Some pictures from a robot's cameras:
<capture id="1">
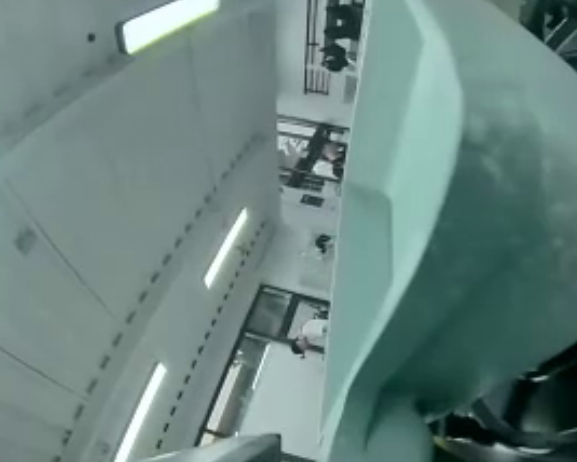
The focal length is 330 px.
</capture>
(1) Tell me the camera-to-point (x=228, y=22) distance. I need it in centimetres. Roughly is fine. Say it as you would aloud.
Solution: three hundred twenty centimetres
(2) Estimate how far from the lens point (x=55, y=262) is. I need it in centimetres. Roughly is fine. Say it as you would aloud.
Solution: two hundred centimetres
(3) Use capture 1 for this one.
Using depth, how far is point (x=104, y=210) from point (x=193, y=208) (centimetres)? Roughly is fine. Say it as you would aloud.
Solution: one hundred thirty-one centimetres
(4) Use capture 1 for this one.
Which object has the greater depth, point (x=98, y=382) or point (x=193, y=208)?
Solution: point (x=193, y=208)
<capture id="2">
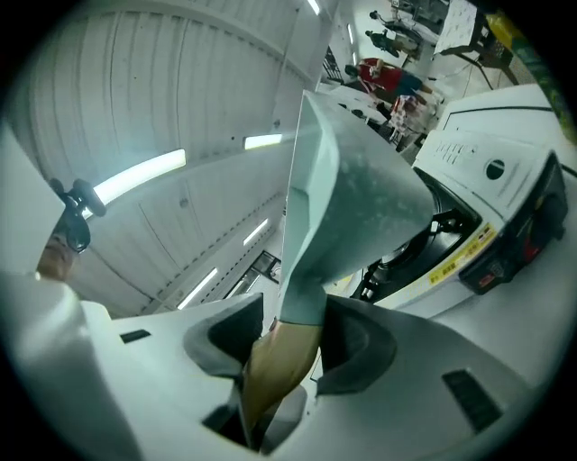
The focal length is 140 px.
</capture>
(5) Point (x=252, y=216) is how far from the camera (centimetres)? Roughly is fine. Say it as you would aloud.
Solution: three hundred eighty-three centimetres
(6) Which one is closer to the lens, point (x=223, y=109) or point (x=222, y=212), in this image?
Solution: point (x=223, y=109)
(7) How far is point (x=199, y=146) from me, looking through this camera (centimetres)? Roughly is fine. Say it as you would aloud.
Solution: one hundred fifty-five centimetres
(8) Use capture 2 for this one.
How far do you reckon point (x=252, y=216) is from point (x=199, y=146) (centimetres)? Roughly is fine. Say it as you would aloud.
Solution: two hundred forty-four centimetres
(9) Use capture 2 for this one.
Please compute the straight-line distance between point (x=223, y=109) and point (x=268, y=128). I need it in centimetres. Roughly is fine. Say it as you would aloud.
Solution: one hundred twenty-six centimetres
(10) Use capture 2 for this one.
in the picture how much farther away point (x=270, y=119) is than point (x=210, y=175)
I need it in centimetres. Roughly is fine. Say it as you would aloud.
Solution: forty-seven centimetres
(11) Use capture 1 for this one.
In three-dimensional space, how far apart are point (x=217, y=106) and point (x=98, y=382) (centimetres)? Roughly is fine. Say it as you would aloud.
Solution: two hundred ninety-seven centimetres
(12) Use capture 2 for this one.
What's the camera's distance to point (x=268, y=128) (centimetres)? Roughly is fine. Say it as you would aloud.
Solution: two hundred fifty-five centimetres
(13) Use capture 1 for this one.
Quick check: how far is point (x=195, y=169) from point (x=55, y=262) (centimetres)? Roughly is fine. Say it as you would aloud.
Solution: one hundred eighty-two centimetres
